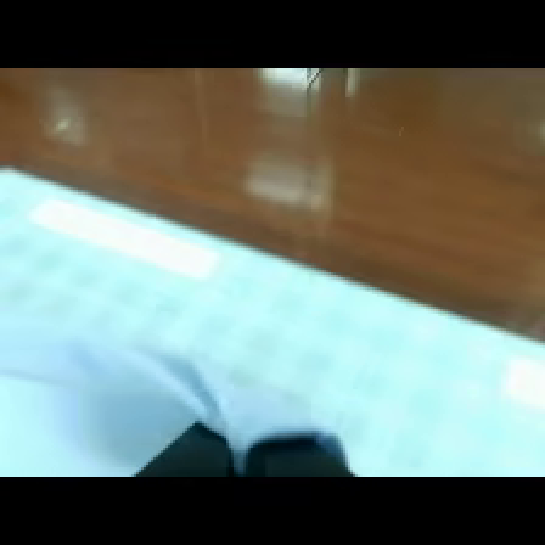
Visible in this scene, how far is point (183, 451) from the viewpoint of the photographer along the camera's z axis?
0.144 metres

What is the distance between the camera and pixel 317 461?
138 millimetres

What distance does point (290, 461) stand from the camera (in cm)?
13.9
